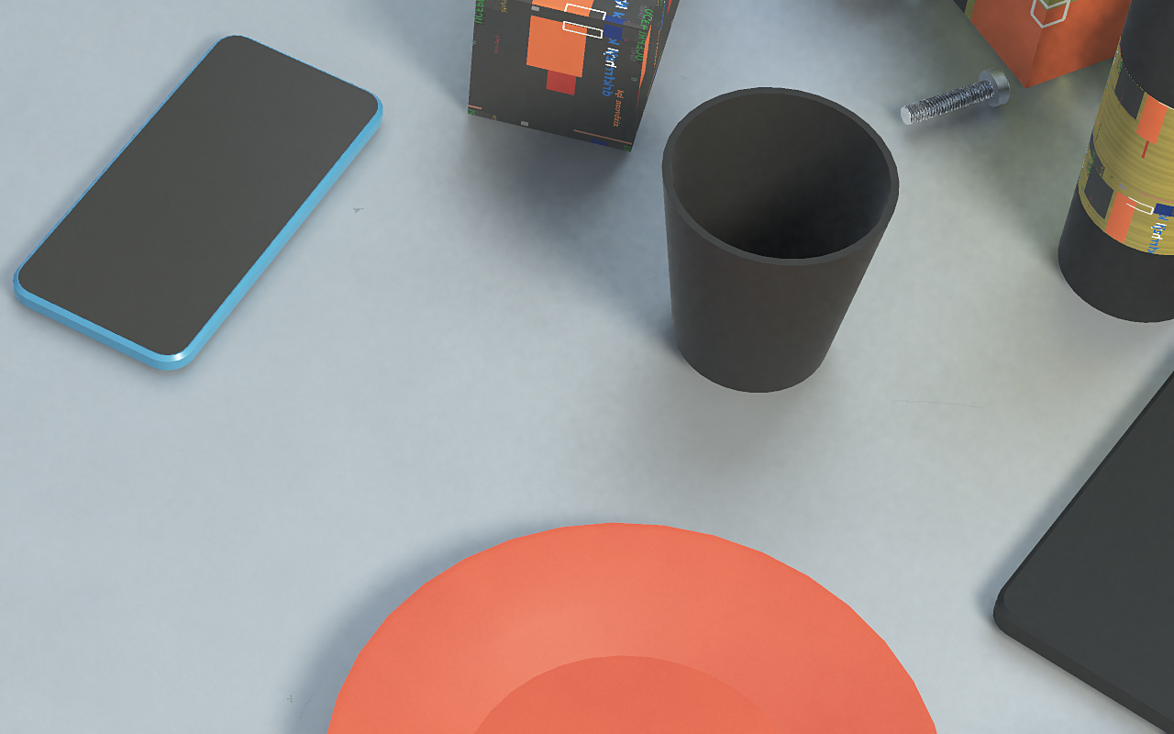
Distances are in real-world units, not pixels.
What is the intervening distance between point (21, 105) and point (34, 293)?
0.102 meters

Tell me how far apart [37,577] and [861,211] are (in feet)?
1.062

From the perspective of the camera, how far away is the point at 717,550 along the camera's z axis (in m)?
1.108

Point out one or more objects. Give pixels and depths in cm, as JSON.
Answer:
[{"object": "phone", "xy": [198, 202], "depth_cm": 120.4}]

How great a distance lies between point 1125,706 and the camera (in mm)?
1101

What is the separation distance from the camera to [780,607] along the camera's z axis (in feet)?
3.608

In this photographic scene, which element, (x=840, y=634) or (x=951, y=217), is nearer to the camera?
(x=840, y=634)

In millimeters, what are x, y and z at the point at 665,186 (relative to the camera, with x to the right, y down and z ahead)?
(28, -64, 1120)

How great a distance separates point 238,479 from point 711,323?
0.179 m

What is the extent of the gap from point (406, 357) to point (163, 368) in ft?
0.293

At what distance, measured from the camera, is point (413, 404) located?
1.163 meters

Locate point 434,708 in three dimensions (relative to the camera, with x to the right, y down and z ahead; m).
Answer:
(-0.052, 0.115, 1.070)

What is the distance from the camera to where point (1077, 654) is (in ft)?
3.617

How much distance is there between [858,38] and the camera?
1.298 m

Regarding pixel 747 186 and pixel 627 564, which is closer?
pixel 627 564

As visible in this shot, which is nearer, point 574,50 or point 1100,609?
point 1100,609

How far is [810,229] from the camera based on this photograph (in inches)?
46.78

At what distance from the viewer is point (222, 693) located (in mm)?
1079
